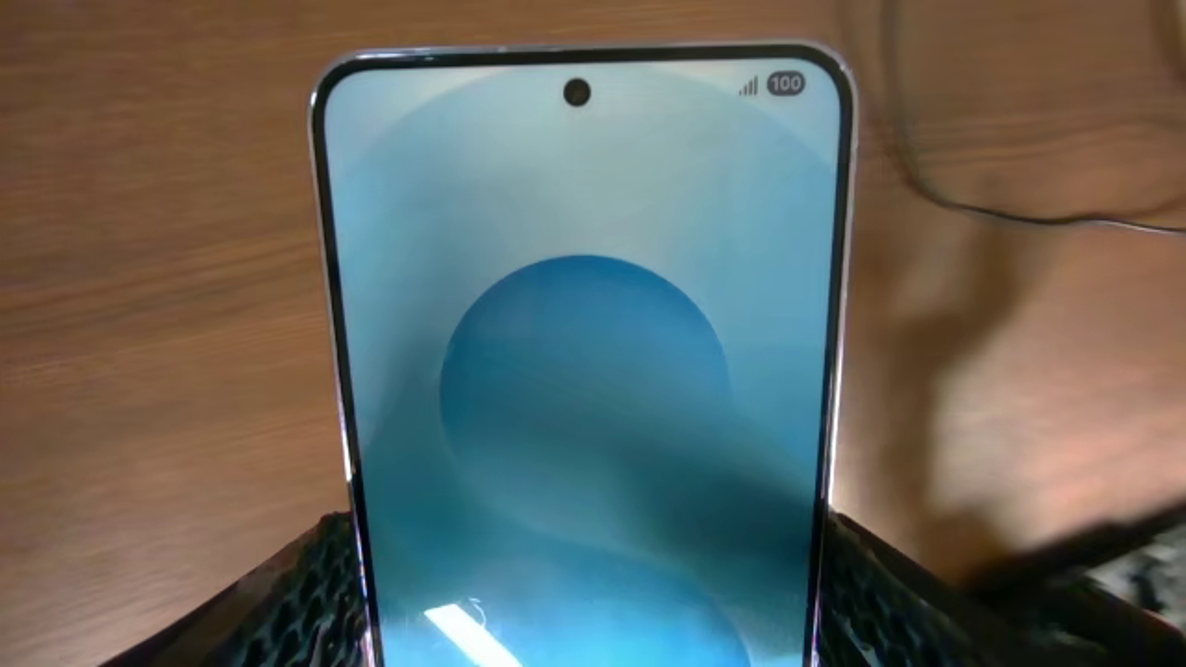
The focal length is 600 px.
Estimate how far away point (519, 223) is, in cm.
8.2
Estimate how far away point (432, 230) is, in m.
0.08
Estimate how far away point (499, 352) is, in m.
0.09
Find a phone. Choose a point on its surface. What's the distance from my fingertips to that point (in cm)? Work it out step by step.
Where the fingertips would meet: pixel (588, 547), depth ≈ 9.5 cm
Phone: pixel (582, 197), depth ≈ 8.1 cm
Ahead = object depth - fingertip depth = 8.1 - 9.5 = -1.4 cm
Right of the fingertips ≈ -0.1 cm
Down from the fingertips ≈ -5.2 cm
Distance = √(ahead² + right² + down²) = √((-1.4)² + (-0.1)² + (-5.2)²) = 5.4 cm
